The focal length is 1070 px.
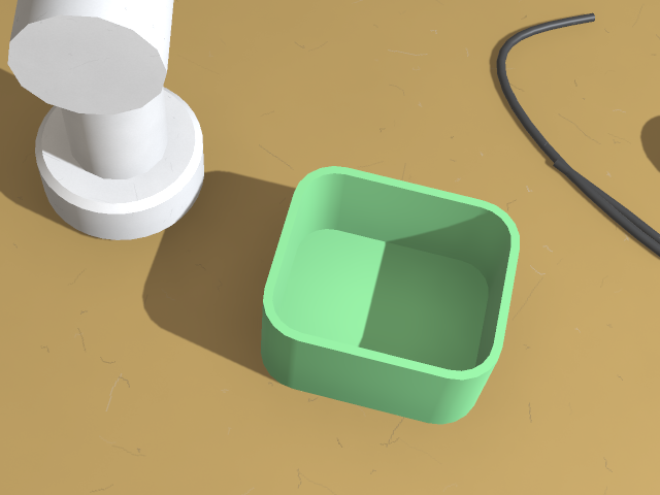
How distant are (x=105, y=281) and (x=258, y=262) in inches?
3.24

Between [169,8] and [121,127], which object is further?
[121,127]

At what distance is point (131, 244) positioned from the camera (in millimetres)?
584

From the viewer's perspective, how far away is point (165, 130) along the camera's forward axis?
22.22 inches

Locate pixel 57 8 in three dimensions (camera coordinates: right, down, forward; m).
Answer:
(-0.112, -0.098, 0.439)

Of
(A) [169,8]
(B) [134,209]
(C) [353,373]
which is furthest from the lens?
(B) [134,209]

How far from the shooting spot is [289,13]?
2.210 feet

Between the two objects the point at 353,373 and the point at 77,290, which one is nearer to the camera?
the point at 353,373

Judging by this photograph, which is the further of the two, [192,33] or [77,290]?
[192,33]

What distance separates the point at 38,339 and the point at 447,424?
0.214 m

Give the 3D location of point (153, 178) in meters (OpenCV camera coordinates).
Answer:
(-0.093, -0.036, 0.565)

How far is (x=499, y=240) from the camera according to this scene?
1.812ft

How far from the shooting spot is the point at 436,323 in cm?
57.1

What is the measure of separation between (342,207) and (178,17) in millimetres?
183

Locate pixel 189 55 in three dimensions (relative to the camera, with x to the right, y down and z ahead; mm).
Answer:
(-86, -117, 652)

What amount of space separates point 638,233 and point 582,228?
31 mm

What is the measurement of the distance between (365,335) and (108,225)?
14.8 cm

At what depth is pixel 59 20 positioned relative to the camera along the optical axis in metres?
0.439

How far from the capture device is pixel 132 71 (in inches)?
18.43

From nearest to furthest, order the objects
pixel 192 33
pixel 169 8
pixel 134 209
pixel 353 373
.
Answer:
pixel 169 8, pixel 353 373, pixel 134 209, pixel 192 33

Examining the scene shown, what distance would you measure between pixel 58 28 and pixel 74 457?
0.209 meters

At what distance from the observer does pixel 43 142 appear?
1.872 ft

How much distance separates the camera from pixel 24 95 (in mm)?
628
